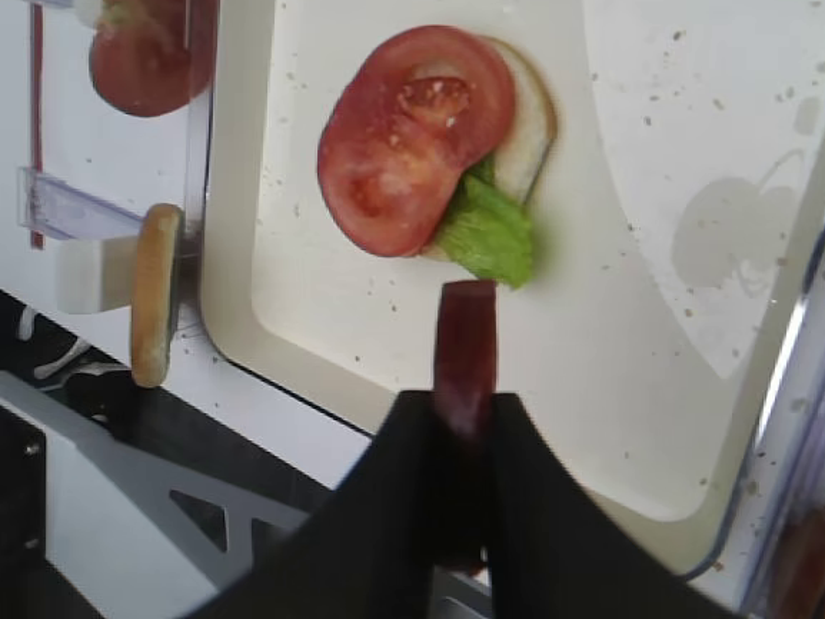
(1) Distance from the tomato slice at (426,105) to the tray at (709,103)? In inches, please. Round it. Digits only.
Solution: 4
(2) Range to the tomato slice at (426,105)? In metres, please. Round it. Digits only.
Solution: 0.26
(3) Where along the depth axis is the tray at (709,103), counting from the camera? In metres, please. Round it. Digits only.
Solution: 0.23
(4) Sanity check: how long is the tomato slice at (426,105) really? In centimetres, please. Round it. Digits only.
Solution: 9
